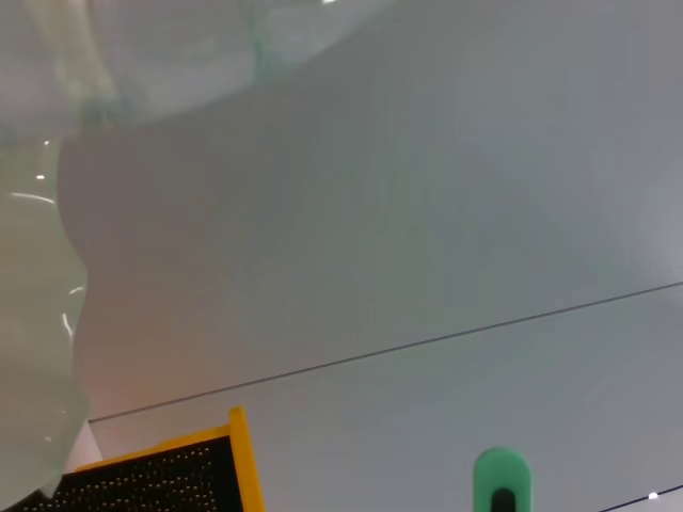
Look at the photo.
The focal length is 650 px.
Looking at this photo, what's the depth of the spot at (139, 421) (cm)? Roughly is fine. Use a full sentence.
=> The spot at (139, 421) is at a depth of 56 cm.
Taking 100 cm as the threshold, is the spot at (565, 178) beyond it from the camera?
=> No.
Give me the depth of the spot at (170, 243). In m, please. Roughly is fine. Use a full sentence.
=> The distance between the lens and the spot at (170, 243) is 0.47 m.
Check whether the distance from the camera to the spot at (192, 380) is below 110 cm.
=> Yes.
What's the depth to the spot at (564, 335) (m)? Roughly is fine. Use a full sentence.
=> Measured from the camera, the spot at (564, 335) is 0.65 m away.
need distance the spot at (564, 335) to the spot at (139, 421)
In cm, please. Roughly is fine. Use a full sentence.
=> A straight line from the spot at (564, 335) to the spot at (139, 421) would be 41 cm long.
